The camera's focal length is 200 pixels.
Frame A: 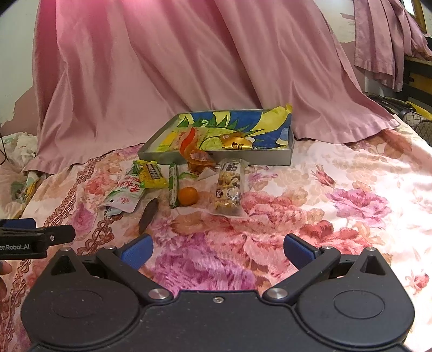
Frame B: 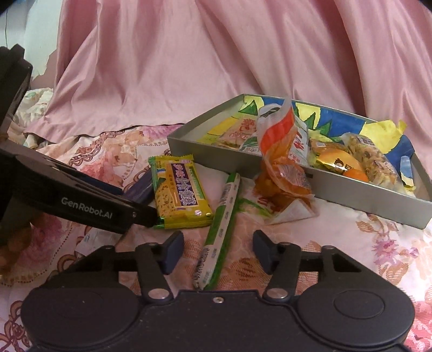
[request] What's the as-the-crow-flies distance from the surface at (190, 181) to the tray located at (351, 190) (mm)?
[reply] 164 millimetres.
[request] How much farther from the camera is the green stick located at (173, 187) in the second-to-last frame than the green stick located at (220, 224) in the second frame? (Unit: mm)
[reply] 195 millimetres.
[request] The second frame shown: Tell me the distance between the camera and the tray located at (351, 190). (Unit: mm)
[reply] 164 millimetres.
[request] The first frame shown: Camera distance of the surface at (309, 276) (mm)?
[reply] 65 millimetres.
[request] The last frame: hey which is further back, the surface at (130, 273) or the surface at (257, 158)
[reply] The surface at (257, 158).
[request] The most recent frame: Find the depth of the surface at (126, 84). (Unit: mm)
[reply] 448 millimetres.
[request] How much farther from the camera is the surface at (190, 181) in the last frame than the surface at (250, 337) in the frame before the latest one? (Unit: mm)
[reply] 170 millimetres.
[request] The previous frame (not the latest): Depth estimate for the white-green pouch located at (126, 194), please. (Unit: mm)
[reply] 344 millimetres.
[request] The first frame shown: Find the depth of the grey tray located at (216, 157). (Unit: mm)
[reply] 400 millimetres.
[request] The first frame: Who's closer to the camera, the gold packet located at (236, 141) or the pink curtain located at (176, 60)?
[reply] The gold packet.
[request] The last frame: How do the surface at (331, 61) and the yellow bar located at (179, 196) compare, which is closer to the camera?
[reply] The yellow bar located at (179, 196).
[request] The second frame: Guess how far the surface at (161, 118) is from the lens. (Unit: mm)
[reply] 395 millimetres.
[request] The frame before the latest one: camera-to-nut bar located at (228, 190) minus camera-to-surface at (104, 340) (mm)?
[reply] 266 millimetres.
